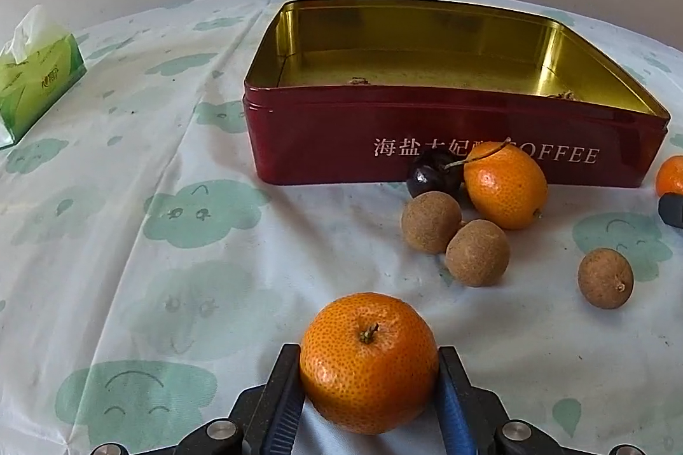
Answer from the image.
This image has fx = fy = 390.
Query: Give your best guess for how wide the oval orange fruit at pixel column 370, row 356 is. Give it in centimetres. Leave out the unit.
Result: 3.7
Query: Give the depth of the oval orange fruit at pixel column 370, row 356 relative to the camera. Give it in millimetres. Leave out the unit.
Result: 97
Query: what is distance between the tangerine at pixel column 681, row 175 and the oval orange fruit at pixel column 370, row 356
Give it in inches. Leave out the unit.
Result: 8.3
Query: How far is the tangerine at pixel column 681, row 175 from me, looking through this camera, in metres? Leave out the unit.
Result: 0.172
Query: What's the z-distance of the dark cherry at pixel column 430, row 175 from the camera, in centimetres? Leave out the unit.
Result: 16.2
